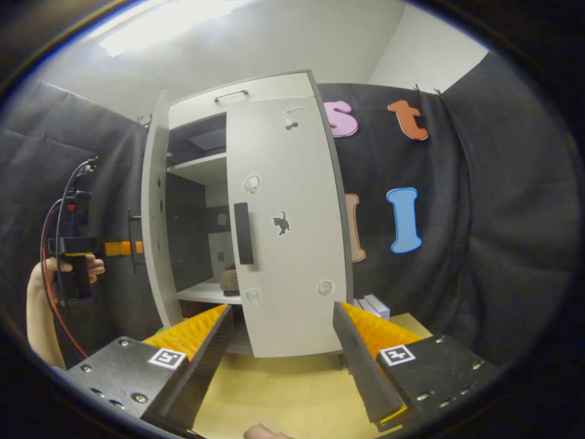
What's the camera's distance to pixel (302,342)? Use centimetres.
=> 43.3 cm
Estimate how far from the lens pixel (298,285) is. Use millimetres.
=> 445 mm
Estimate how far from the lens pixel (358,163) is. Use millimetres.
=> 790 mm
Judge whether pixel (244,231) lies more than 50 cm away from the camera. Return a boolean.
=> false
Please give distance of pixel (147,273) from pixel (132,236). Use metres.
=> 0.195 m
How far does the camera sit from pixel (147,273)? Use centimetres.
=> 67.4 cm
